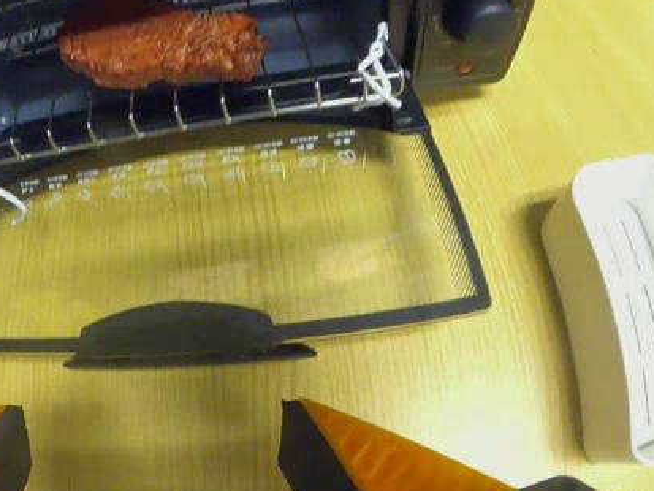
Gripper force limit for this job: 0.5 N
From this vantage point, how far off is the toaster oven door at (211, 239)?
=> 25.4 centimeters
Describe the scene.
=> A toaster oven sits on a light wooden surface with its glass door open and a reddish-brown piece of food on the rack inside. A white slotted object stands to the right. Orange and black gripper fingers show at the bottom edge.
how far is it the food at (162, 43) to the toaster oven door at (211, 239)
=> 11.3 centimeters
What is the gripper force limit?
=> The gripper force limit is 0.5 N.
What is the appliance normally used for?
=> Toasting and baking food
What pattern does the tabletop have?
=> Light wood grain
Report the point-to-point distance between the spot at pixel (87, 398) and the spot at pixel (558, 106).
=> 32.7 centimeters
